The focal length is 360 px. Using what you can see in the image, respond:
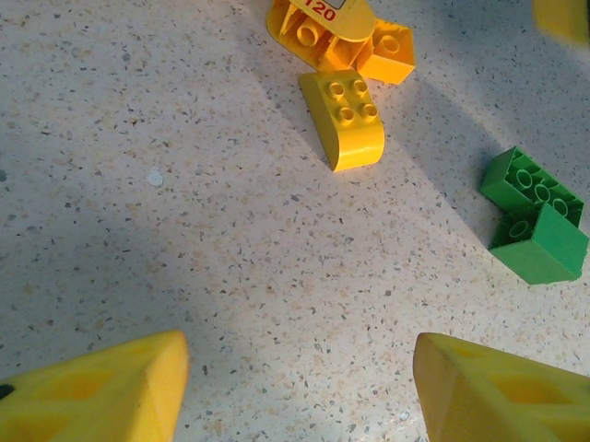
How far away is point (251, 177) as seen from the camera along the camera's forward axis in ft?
0.639

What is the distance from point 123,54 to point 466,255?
23.2 centimetres

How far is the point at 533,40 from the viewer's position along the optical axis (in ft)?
1.039

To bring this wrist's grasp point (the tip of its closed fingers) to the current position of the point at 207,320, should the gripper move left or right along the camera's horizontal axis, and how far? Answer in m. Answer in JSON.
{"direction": "left", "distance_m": 0.042}

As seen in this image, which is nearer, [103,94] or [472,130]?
[103,94]

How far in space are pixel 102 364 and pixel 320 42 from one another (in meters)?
0.211

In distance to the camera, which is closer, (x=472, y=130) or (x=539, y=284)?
(x=539, y=284)

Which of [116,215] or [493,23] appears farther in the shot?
[493,23]

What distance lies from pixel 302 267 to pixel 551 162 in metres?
0.227

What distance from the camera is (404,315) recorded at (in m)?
0.200

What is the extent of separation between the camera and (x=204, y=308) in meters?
0.168

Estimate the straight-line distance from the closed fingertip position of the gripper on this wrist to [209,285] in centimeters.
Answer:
9.0

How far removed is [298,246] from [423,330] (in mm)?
86

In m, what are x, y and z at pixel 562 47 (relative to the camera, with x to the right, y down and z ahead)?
(0.248, -0.160, 0.329)

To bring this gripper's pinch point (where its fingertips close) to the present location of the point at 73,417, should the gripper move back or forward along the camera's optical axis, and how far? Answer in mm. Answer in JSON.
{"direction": "back", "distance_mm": 38}

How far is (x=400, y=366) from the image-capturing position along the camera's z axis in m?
0.191

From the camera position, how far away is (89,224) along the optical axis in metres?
0.163

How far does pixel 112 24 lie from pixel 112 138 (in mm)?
70

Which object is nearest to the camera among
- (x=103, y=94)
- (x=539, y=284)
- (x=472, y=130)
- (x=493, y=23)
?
(x=103, y=94)

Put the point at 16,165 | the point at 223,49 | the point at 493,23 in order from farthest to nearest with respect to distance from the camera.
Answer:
the point at 493,23 → the point at 223,49 → the point at 16,165

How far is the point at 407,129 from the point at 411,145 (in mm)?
12

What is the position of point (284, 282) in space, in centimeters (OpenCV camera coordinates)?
(-0.5, 3.2, 18.4)

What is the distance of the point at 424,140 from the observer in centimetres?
24.2

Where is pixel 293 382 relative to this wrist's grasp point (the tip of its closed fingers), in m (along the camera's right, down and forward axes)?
(-0.002, 0.044, 0.078)

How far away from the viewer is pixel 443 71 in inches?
10.56

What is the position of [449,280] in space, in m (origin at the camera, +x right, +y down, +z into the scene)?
(0.093, 0.036, 0.216)

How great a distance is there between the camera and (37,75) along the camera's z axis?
174 millimetres
